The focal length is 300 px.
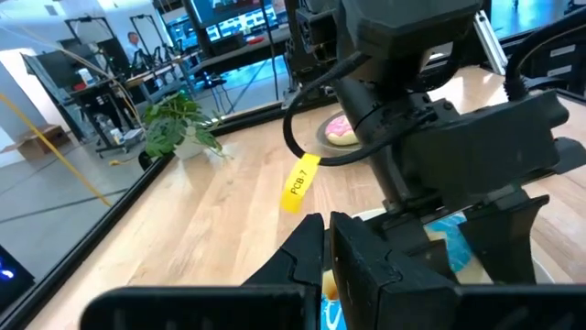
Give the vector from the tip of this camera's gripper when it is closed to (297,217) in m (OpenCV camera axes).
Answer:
(-0.008, 0.043, 0.262)

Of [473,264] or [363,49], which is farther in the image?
[473,264]

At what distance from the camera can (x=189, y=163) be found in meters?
0.650

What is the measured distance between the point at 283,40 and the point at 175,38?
4.141m

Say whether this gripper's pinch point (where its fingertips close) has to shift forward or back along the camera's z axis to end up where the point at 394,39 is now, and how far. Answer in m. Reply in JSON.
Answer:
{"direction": "forward", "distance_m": 0.019}

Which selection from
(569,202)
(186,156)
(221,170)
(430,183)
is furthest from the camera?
(186,156)

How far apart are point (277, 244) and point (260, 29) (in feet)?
3.524

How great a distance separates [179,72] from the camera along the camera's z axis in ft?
15.391

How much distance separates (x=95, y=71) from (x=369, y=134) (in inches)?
172.16

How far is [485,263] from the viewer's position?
19.8cm

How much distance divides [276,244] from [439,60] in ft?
1.957

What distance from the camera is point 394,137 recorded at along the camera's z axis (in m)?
0.174

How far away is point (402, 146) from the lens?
0.578ft

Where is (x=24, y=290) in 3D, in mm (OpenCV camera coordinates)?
(-1785, 802, 1935)

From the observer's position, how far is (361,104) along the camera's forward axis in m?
0.189

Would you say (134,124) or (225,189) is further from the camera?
(134,124)

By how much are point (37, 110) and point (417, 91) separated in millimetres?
5572

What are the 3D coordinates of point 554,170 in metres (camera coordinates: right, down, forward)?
(0.164, 0.001, 0.185)

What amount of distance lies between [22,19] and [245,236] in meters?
5.436

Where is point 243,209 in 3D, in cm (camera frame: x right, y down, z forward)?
(-7.5, 5.9, 42.7)

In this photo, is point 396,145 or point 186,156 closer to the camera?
point 396,145

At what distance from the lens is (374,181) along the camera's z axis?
1.274 ft

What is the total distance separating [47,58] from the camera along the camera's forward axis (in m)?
3.399

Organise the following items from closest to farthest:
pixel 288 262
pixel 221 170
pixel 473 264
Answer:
pixel 288 262 < pixel 473 264 < pixel 221 170

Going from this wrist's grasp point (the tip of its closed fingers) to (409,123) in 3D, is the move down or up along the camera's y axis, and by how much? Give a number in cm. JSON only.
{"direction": "up", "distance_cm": 4.5}

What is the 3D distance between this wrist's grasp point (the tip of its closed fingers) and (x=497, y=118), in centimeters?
9.3

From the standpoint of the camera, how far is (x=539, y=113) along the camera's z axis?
13.2 cm
